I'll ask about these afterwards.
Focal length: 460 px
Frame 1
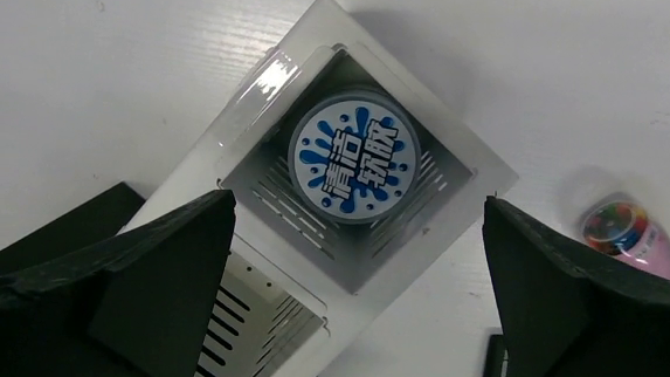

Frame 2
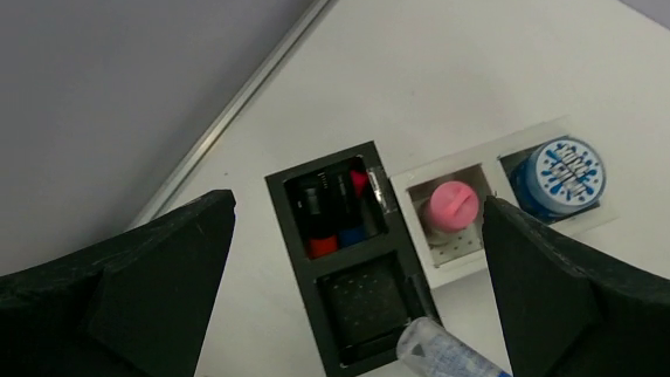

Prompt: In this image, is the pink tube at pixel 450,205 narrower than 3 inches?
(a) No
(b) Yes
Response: (b)

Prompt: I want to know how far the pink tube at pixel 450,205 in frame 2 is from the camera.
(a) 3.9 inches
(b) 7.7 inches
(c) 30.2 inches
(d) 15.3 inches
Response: (d)

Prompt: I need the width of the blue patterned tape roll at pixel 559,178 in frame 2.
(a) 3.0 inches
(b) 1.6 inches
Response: (a)

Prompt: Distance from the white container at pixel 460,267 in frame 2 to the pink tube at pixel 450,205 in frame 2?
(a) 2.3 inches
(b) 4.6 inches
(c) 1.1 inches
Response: (a)

